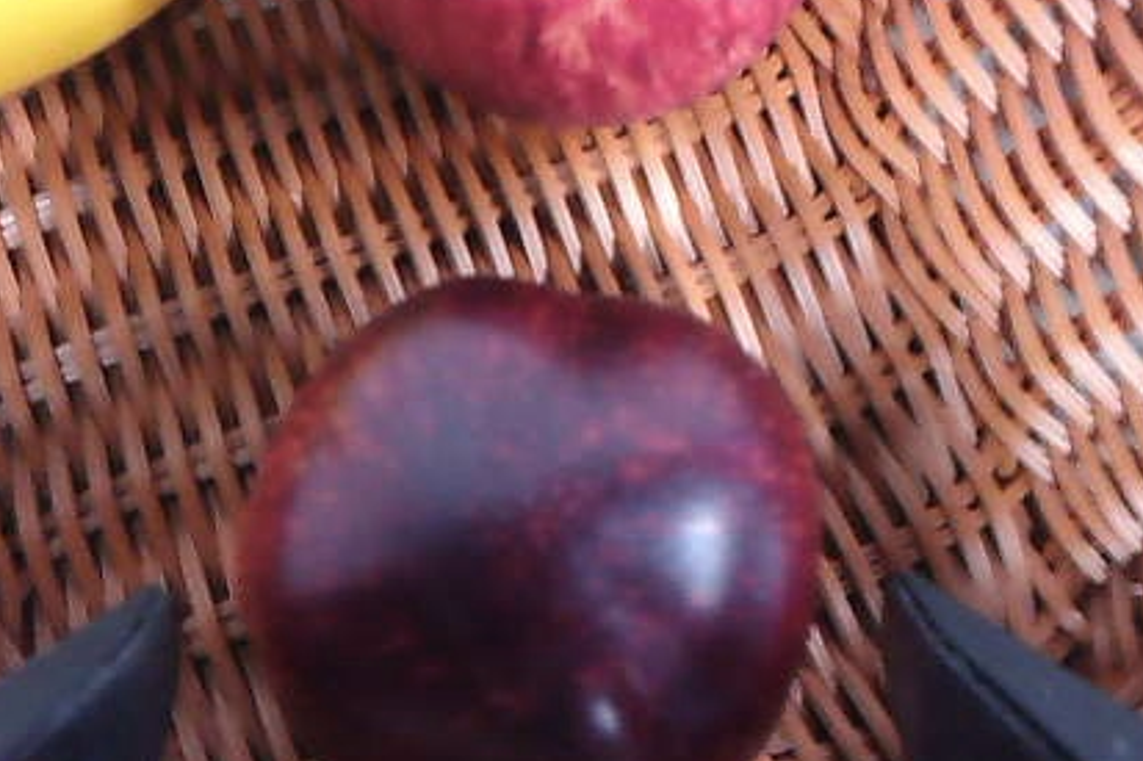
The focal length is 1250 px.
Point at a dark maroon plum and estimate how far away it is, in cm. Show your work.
Position in the image: (529, 541)
Endpoints: (242, 522), (808, 609)
Size in the image = sqrt((808 - 242)**2 + (609 - 522)**2) = 573 px
Actual size ~ 5.4 cm
Depth = focal length * actual size / size in the image = 1250 * 5.4 / 573 = 11.8 cm
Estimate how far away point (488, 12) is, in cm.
13.3
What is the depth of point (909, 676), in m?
0.114
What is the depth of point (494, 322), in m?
0.119
